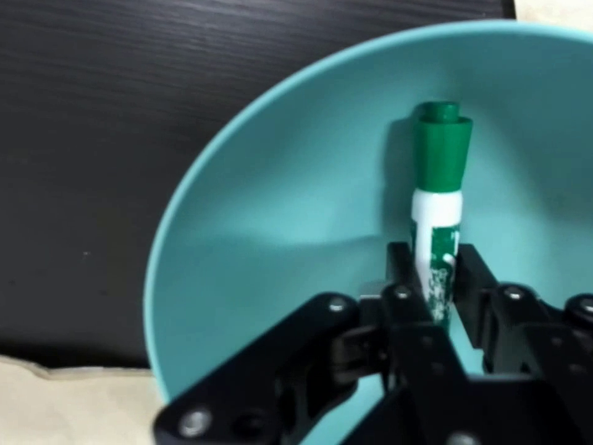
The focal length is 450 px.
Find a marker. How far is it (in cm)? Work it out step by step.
Location: (444, 128)
Endpoints: (411, 211), (461, 216)
Size in pixels = sqrt((461 - 411)**2 + (216 - 211)**2) = 50 px
Real size ~ 1.6 cm
Depth = focal length * real size / size in pixels = 450 * 1.6 / 50 = 14.4 cm
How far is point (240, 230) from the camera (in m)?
0.139
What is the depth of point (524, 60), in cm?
10.8
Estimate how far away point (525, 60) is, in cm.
10.7
